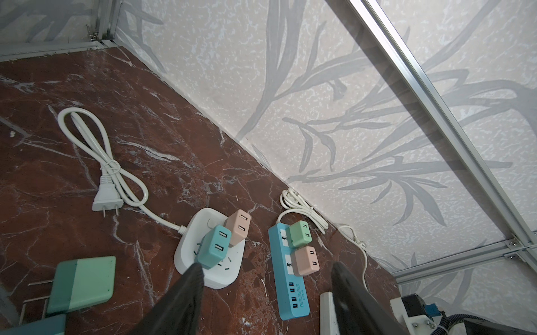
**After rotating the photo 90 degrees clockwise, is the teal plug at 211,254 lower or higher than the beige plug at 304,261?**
Higher

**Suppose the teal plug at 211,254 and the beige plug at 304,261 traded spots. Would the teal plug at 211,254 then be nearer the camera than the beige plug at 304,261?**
No

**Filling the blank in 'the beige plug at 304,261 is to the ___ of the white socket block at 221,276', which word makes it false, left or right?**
Left

